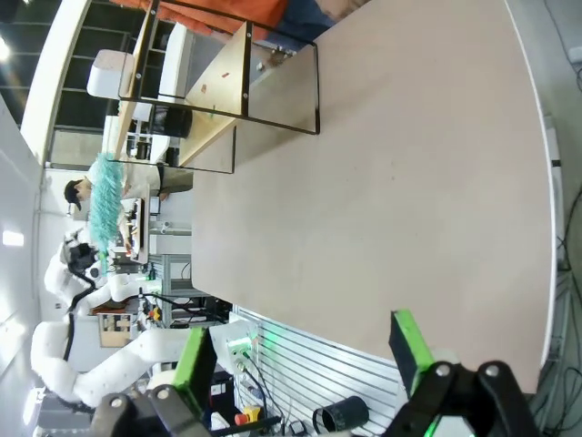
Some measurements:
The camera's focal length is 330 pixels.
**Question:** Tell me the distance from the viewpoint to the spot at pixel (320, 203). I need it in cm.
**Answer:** approx. 59.3 centimetres

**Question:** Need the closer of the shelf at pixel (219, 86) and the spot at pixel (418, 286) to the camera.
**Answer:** the spot at pixel (418, 286)

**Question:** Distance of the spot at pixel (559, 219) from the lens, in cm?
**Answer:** approx. 89.7 centimetres

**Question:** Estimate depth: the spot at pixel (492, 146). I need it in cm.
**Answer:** approx. 32.2 centimetres

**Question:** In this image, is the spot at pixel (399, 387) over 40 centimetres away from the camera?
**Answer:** yes

